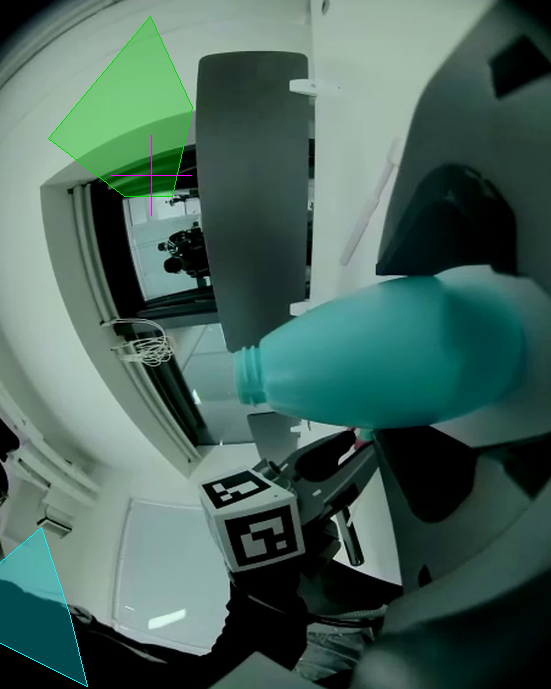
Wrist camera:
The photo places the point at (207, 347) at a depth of 132.6 centimeters.
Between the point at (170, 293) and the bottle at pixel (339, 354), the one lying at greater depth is the point at (170, 293).
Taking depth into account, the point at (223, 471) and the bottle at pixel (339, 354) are 190.0 centimeters apart.
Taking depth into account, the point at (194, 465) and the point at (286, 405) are 196.3 centimeters apart.
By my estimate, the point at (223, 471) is 147.0 centimeters from the camera.
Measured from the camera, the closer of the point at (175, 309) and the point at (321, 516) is the point at (321, 516).
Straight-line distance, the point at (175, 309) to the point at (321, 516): 102.0 centimeters.
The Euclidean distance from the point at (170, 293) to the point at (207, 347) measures 45.2 centimeters.
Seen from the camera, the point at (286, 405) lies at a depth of 7.4 centimeters.
